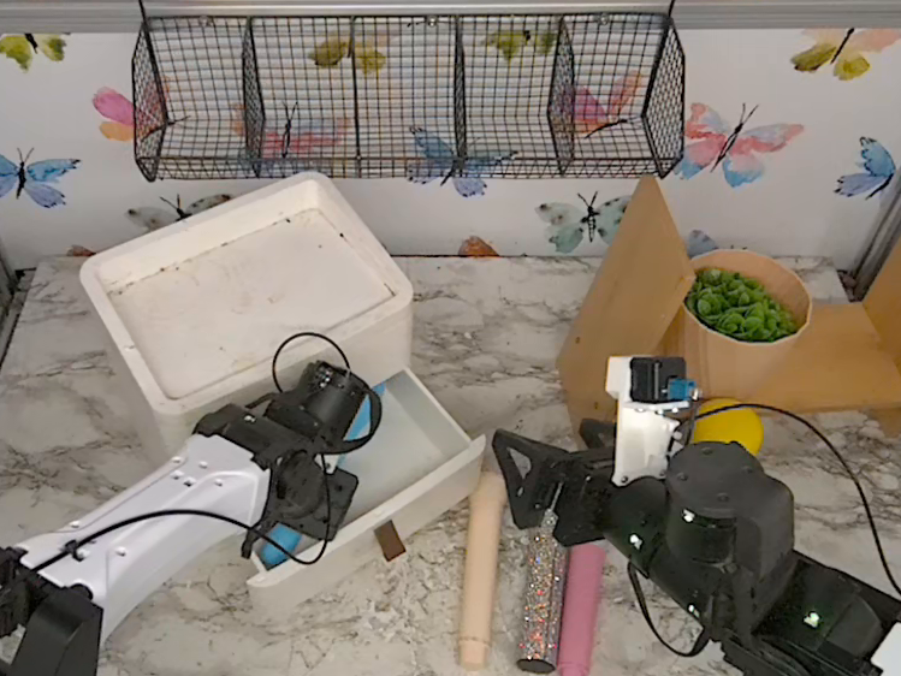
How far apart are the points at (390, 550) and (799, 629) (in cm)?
39.6
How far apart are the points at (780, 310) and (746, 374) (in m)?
0.075
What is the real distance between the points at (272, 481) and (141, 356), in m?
0.243
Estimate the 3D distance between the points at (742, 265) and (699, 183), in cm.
23.8
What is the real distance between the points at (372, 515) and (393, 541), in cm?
3.6
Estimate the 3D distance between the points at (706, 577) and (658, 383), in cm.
13.0
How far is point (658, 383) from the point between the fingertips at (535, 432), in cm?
14.2
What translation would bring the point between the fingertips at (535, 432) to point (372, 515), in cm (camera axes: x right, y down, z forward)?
-13.4, 8.4, 10.4
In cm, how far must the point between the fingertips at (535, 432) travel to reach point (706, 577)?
19.5
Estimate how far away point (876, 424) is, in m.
1.073
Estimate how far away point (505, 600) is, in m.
0.939
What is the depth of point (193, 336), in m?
0.854
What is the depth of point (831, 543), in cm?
98.6
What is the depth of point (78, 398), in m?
1.107
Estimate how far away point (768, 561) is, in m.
0.541
